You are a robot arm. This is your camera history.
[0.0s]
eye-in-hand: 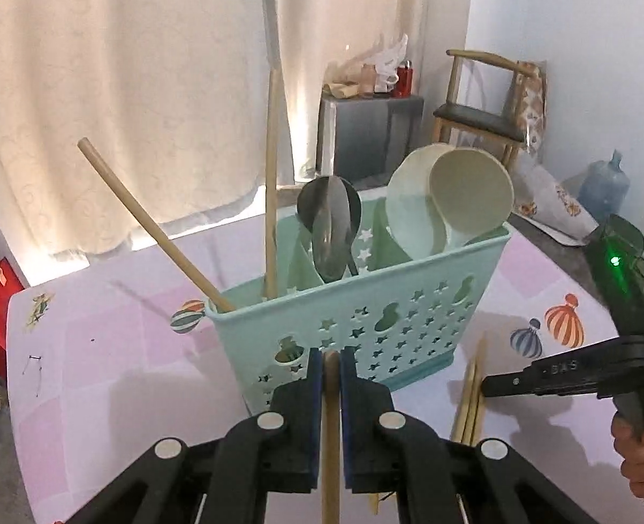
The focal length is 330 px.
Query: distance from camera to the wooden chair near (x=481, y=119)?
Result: 126.3 cm.
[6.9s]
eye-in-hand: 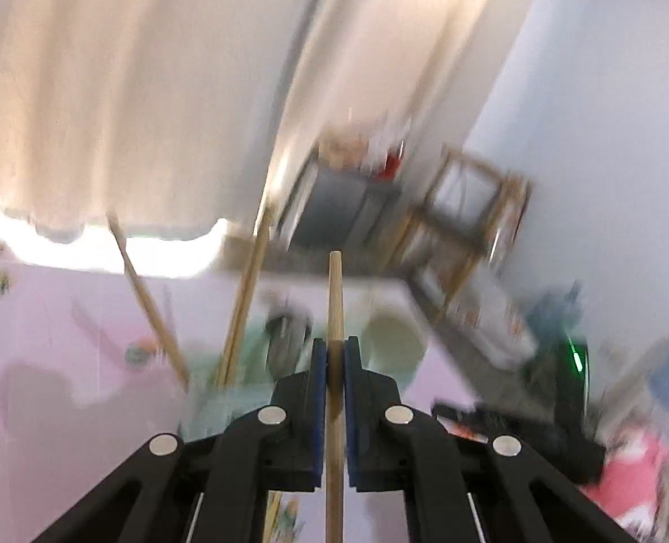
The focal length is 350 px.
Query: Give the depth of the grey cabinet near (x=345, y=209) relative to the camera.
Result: 158.4 cm.
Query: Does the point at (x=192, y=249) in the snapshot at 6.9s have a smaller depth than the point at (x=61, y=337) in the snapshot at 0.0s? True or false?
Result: False.
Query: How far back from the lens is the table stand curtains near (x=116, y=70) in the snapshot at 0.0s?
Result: 88.7 cm.
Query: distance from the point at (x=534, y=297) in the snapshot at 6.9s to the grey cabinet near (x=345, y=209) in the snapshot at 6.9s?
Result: 117.8 cm.
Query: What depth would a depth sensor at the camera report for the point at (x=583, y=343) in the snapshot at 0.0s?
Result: 26.8 cm.
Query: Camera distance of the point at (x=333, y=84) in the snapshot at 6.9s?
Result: 138.0 cm.
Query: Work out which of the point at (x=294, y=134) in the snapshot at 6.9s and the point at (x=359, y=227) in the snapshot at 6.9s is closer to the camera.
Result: The point at (x=294, y=134) in the snapshot at 6.9s.
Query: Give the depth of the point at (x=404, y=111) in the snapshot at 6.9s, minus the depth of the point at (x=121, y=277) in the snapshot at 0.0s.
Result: 135.9 cm.
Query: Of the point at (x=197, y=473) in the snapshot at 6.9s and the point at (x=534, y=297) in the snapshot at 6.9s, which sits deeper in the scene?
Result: The point at (x=534, y=297) in the snapshot at 6.9s.
